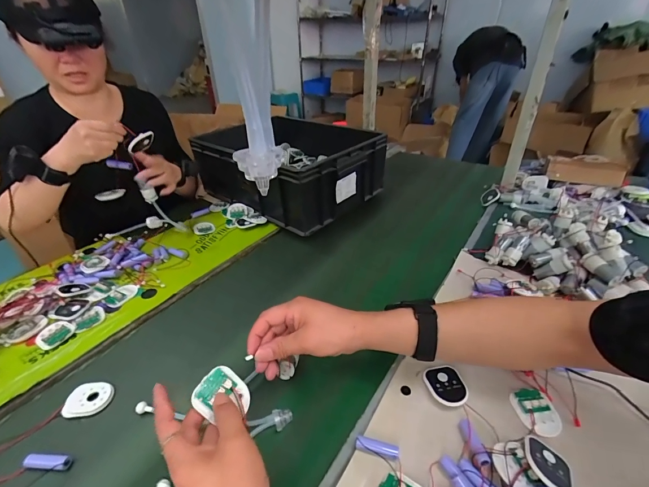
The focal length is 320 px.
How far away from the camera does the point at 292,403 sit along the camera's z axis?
437mm

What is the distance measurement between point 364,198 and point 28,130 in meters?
0.885

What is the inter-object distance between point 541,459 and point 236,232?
69.7 centimetres

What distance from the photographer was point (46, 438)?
1.347 feet

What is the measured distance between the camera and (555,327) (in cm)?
35.3

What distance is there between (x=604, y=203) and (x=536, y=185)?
0.151 m

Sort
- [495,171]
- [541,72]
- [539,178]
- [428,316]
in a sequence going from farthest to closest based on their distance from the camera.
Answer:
[495,171]
[539,178]
[541,72]
[428,316]

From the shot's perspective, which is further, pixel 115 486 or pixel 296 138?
pixel 296 138

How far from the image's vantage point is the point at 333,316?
373 mm

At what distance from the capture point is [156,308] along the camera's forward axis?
1.983ft

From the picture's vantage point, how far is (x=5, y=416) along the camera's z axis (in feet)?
1.439

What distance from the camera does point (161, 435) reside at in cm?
28.8

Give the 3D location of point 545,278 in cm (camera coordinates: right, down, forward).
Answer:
(40.8, 6.4, 58.8)

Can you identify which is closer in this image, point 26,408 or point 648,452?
point 648,452

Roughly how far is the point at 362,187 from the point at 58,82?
784 mm

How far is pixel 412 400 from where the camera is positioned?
0.431 m

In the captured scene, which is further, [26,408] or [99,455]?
[26,408]

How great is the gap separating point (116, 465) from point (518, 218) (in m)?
0.808

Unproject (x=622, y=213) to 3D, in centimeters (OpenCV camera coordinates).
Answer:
(70.9, -7.2, 75.6)

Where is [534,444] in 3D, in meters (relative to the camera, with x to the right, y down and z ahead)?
(0.243, 0.233, 0.369)

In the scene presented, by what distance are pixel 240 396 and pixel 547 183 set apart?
0.927 meters

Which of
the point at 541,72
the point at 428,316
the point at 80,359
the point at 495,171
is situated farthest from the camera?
the point at 495,171

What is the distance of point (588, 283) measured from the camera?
0.543 m
